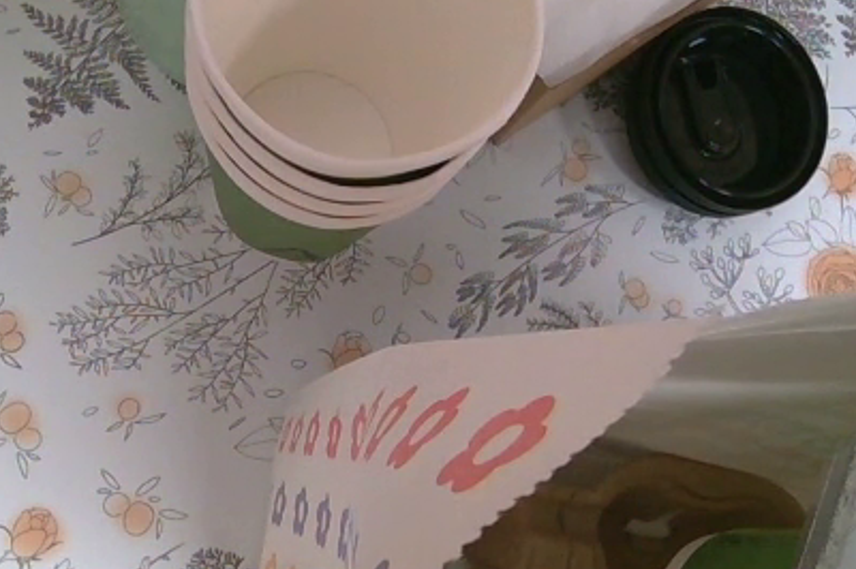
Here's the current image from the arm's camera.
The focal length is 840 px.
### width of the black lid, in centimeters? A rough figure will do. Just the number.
9

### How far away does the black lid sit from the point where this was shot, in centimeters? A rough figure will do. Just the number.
38

